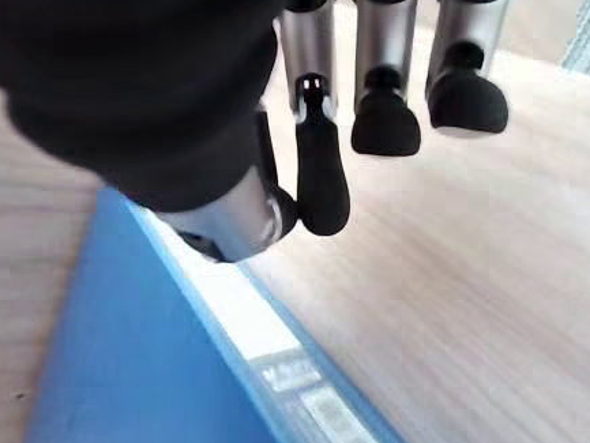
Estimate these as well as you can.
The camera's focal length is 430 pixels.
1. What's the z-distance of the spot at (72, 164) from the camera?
Its depth is about 6.9 cm.
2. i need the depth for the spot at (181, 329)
Depth: 17.3 cm.
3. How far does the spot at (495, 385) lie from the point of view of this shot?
It's about 12.4 cm away.
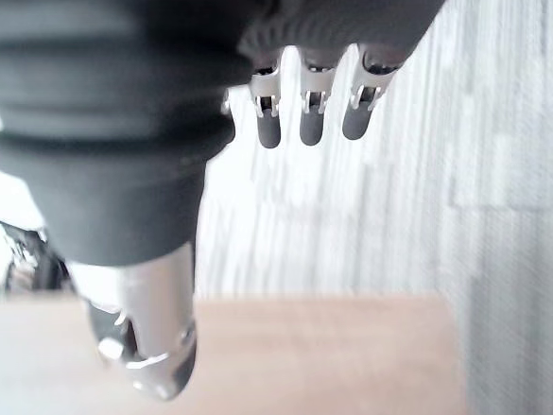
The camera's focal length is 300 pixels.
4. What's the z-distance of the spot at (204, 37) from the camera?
Its depth is about 5.1 cm.
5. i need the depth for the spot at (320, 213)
Depth: 94.2 cm.
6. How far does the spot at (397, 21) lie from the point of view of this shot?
It's about 7.9 cm away.
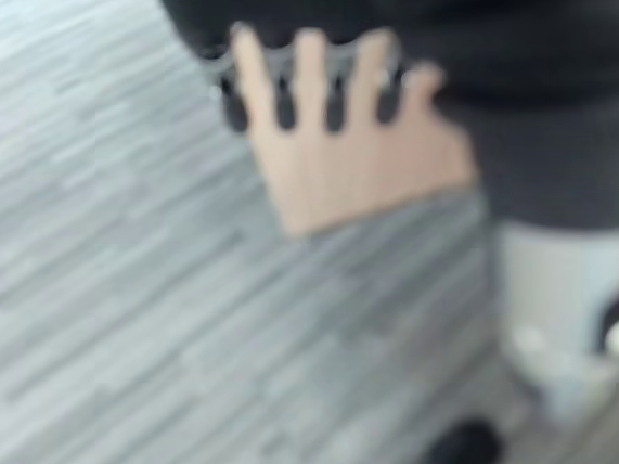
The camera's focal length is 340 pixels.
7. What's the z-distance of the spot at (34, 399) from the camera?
Its depth is about 50.4 cm.
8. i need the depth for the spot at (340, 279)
Depth: 53.1 cm.
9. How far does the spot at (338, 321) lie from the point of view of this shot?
It's about 49.6 cm away.
